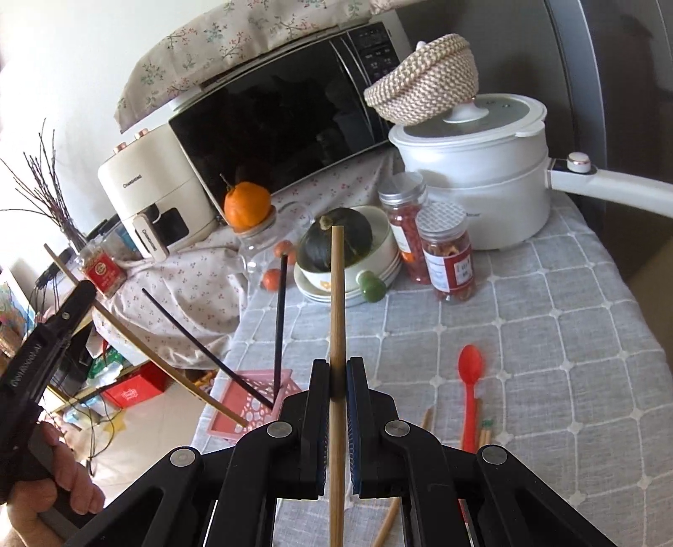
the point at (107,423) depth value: 89 cm.
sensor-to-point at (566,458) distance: 18 cm.
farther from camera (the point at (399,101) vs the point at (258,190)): The point at (258,190).
